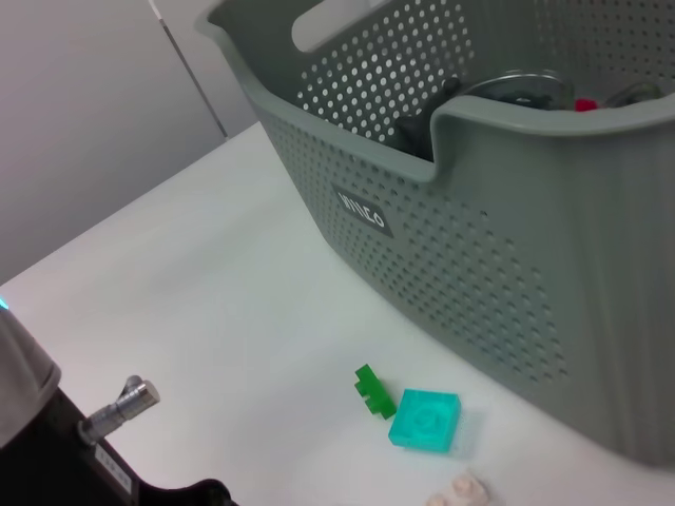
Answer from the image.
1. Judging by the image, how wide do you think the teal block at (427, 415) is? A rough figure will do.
About 3 cm, judging by the image.
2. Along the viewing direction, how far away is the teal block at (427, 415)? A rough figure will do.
Looks like 35 cm.
